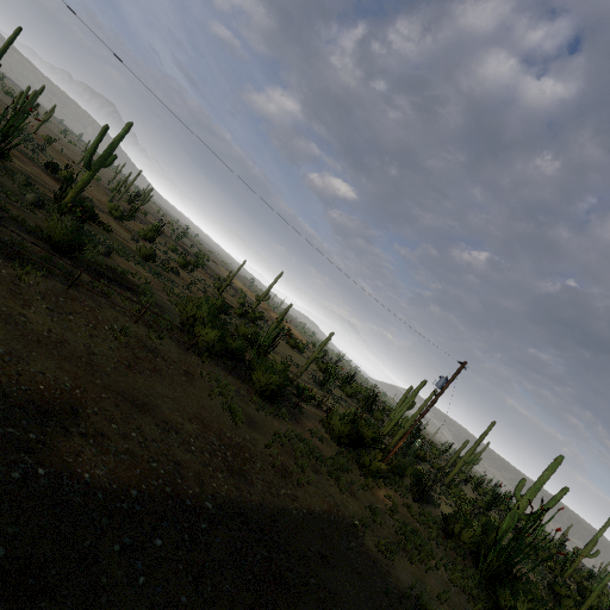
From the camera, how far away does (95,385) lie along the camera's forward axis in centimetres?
870

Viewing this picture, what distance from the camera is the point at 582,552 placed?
4657 centimetres

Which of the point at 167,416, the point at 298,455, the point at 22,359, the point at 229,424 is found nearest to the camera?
the point at 22,359

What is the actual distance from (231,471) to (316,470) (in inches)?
241

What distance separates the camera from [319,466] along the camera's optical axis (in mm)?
15867

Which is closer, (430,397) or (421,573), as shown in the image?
(421,573)

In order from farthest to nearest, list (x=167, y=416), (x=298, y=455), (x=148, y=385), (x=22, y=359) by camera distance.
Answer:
(x=298, y=455), (x=148, y=385), (x=167, y=416), (x=22, y=359)

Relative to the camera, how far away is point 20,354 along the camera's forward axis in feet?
25.5

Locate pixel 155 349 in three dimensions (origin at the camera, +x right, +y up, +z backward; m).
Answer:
(-5.35, -1.66, -13.75)

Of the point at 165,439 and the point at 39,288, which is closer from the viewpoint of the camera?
the point at 165,439

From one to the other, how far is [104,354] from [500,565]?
20.1 m

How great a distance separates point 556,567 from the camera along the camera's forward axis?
40657 millimetres

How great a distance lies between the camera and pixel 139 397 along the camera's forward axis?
32.6 ft

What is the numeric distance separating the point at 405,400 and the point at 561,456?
1463cm

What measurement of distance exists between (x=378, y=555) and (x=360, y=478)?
657 cm

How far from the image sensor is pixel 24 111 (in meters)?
46.2

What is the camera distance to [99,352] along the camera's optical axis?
413 inches

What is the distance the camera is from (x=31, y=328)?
357 inches

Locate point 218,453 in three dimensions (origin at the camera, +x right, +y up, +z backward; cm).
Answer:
(-235, -410, -1033)

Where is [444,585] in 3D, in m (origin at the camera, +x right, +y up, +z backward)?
(5.42, -10.87, -14.10)

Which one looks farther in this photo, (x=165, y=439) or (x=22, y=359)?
(x=165, y=439)

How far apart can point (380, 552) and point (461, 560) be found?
9775 mm

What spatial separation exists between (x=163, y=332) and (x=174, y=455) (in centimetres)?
696
